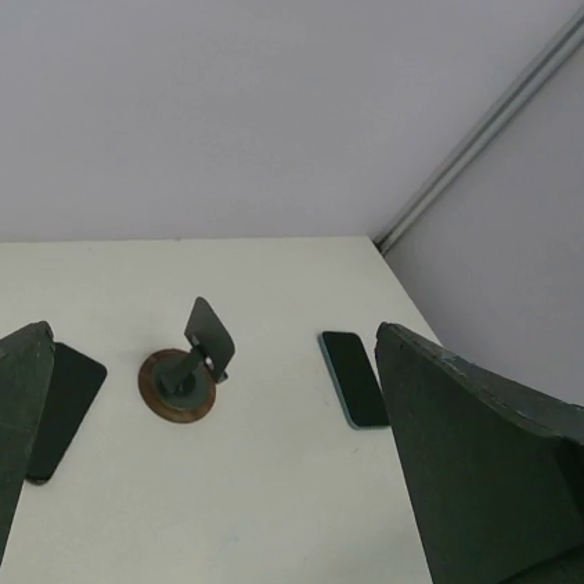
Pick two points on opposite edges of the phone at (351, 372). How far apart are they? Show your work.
True size ~ 14.1 cm
Endpoints: (337, 333), (371, 427)
Size in the image = sqrt((371 - 337)**2 + (427 - 333)**2) = 100 px
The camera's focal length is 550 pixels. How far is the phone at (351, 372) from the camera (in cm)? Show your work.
Distance = focal length * true size / size in the image = 550 * 14.1 / 100 = 77.5 cm
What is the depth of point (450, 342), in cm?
94.0
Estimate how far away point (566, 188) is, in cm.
77.0
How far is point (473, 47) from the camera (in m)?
0.710
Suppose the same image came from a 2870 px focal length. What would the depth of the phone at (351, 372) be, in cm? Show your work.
Distance = focal length * true size / size in the image = 2870 * 14.1 / 100 = 404.7 cm
